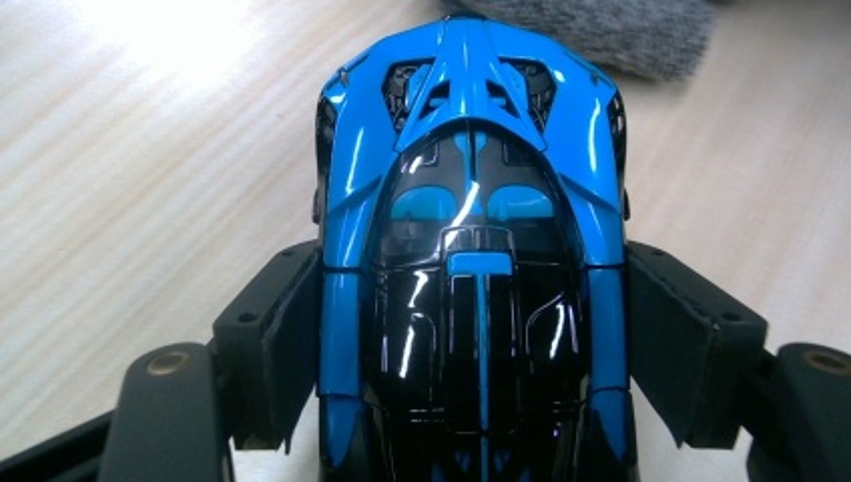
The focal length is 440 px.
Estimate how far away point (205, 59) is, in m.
0.156
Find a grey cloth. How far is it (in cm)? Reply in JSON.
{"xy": [639, 35], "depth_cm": 14.8}
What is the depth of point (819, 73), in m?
0.160
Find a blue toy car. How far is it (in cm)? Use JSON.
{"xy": [470, 201], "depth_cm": 8.3}
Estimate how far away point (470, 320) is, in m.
0.075
